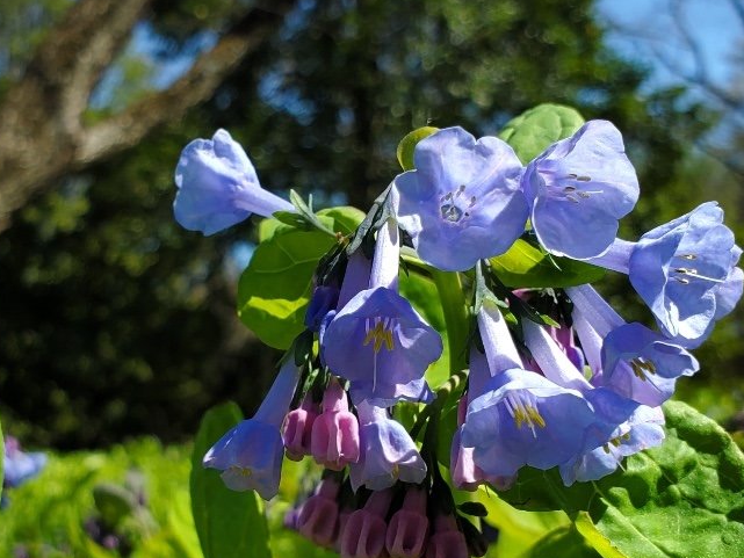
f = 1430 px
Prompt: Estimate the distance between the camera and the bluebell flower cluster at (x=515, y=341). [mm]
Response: approximately 221 millimetres

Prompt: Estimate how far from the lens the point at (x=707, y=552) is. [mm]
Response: approximately 200 millimetres

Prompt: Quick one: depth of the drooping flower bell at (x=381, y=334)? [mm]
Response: approximately 208 millimetres

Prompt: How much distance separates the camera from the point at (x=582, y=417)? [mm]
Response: approximately 197 millimetres

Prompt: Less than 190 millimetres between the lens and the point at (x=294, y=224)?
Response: no

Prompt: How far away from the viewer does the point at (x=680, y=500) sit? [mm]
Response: approximately 208 millimetres

